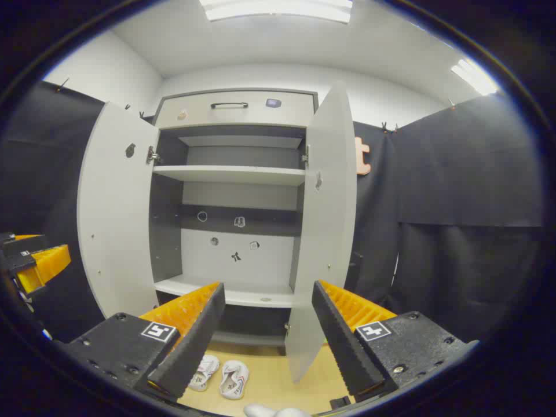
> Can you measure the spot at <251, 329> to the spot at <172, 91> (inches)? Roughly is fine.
Estimated: 76 in.
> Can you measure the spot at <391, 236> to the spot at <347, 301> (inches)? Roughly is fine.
Estimated: 46 in.
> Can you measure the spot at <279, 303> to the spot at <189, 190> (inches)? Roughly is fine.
Estimated: 25 in.
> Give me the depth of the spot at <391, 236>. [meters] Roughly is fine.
1.03 m.
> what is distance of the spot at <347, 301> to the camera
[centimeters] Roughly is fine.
That's 11 cm.
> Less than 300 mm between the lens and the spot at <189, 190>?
No.
